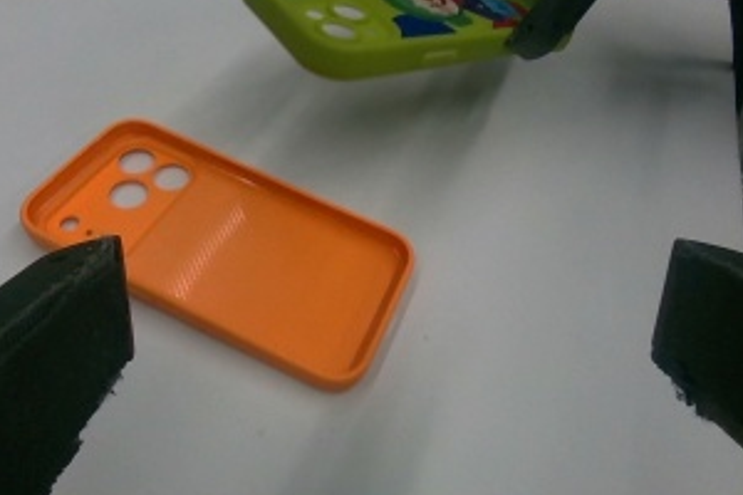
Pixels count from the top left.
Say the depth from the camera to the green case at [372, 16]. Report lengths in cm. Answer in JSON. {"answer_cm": 21.8}
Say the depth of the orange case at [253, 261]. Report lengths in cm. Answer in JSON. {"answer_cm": 22.7}
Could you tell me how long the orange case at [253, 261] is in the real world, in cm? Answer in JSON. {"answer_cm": 15.5}
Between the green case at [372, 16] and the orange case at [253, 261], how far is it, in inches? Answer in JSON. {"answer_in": 4.4}
